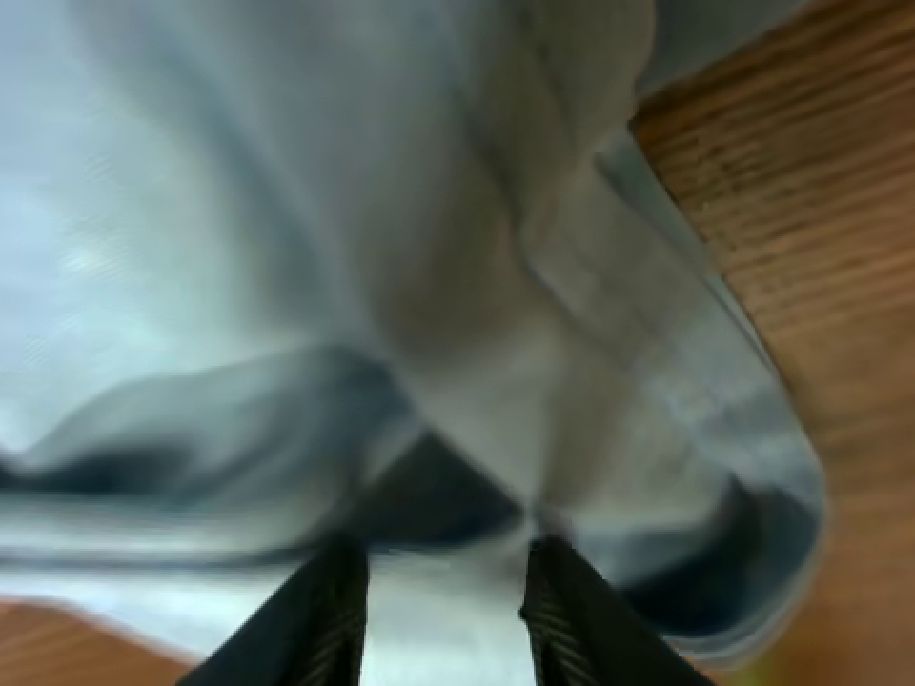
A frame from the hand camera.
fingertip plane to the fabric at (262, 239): 1 cm.
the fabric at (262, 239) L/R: Left.
